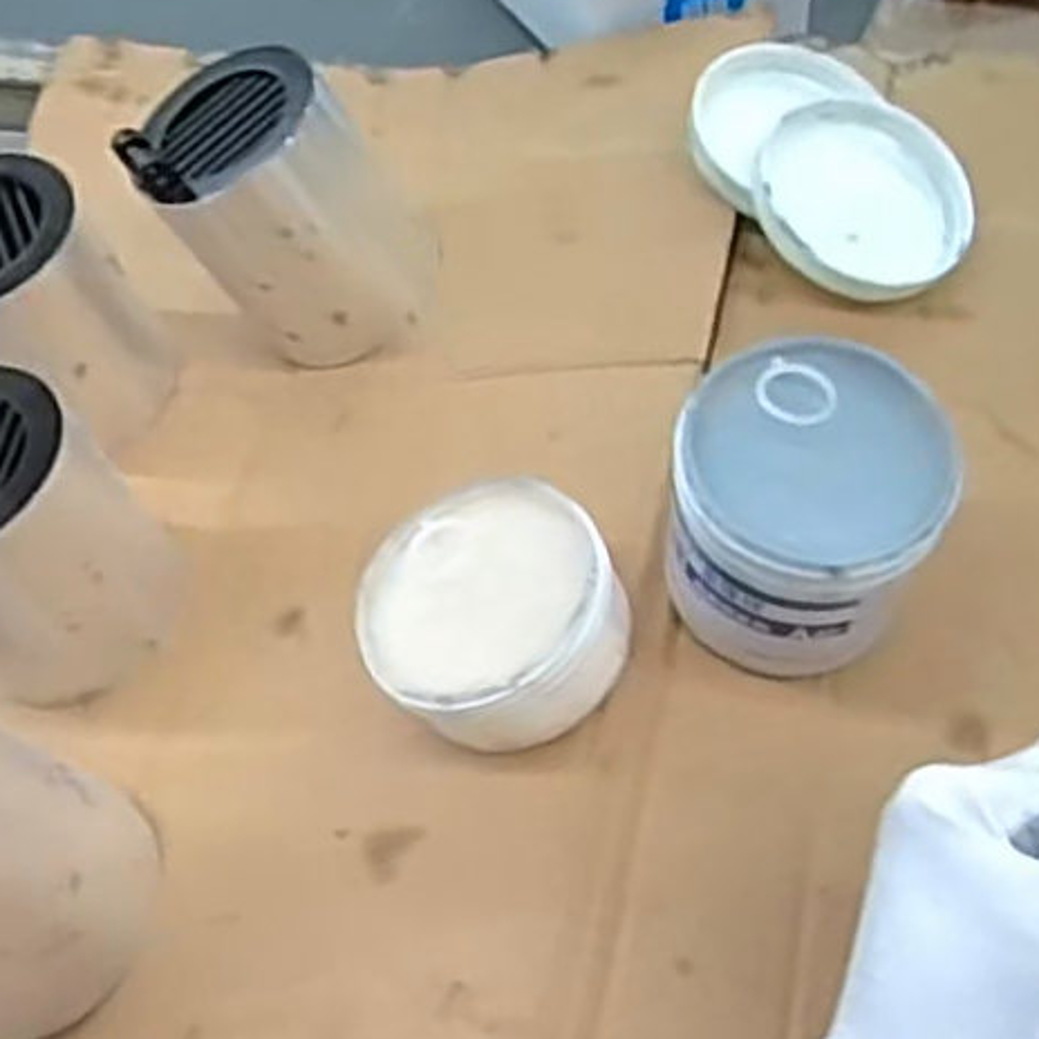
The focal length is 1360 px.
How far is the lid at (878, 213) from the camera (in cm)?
55.3
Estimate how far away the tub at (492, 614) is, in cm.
45.5
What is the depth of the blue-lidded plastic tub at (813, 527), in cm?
44.1
